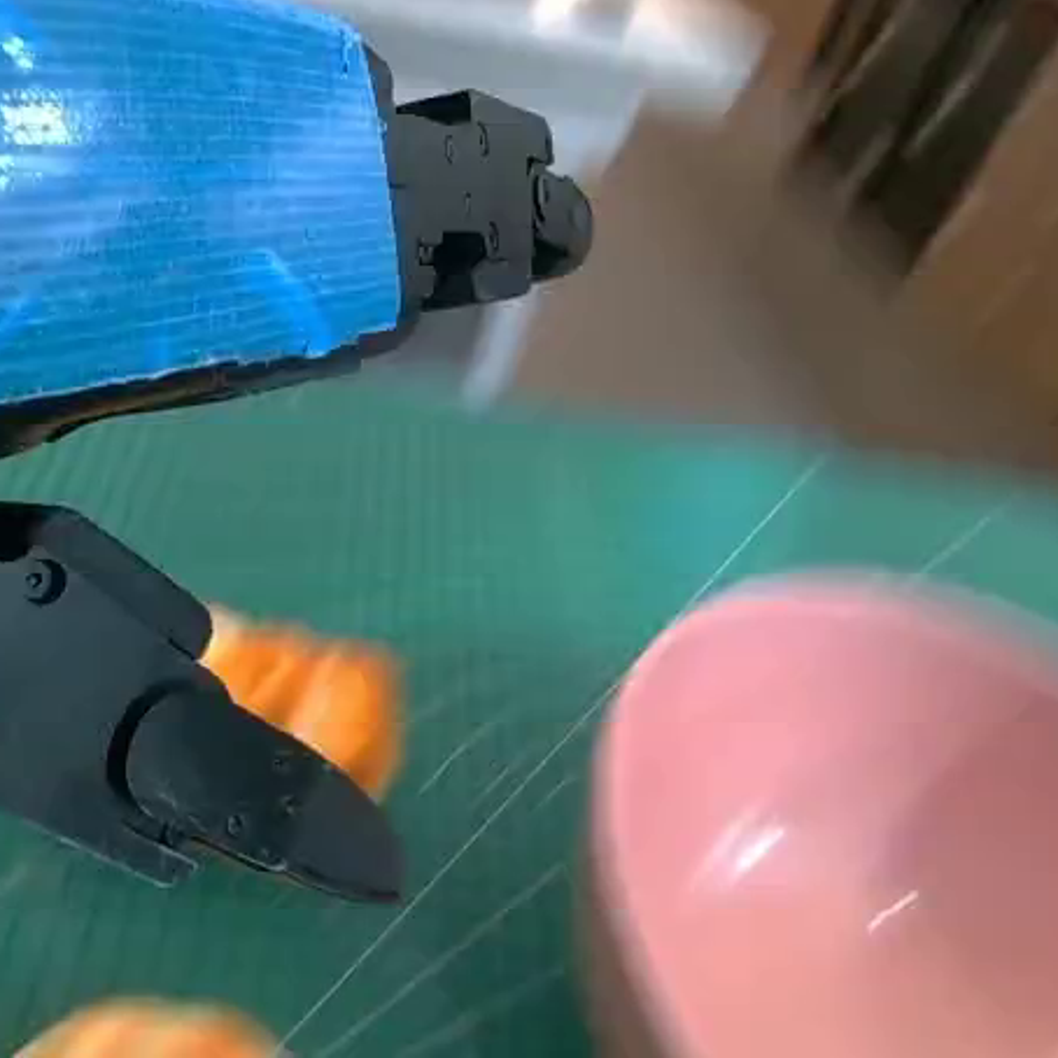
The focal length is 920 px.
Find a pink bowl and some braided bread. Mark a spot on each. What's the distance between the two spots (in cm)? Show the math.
Pink bowl: pixel (882, 826), depth ≈ 28.7 cm
Braided bread: pixel (311, 697), depth ≈ 27.6 cm
Gap in the image plane ≈ 18.4 cm
Depth gap = 28.7 - 27.6 = 1.1 cm
Total distance = sqrt(gap in the image plane^2 + depth gap^2) = sqrt(18.4^2 + 1.1^2) = 18.4 cm
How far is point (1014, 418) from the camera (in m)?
1.806
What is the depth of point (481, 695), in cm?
32.5
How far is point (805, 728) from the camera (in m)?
0.278
